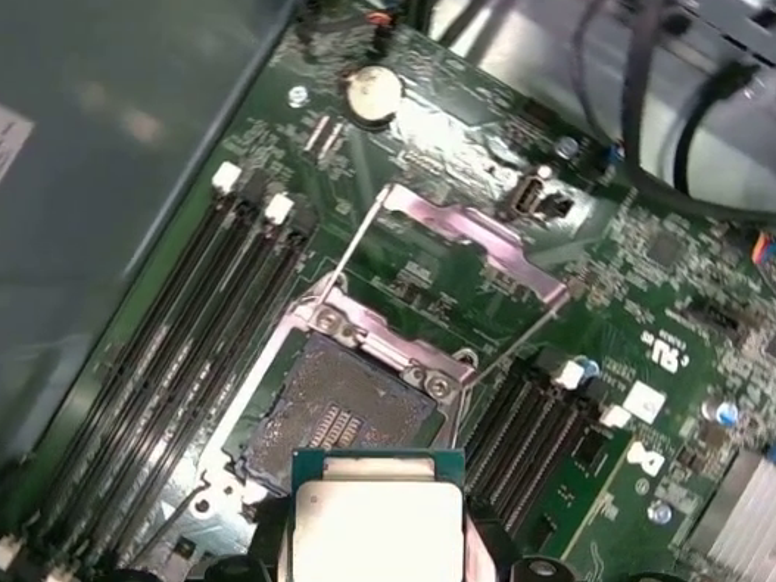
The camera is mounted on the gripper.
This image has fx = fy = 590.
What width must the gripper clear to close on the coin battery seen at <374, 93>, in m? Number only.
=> 0.020
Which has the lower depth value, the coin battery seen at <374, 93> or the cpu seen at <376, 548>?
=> cpu
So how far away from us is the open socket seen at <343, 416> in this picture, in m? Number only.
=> 0.212
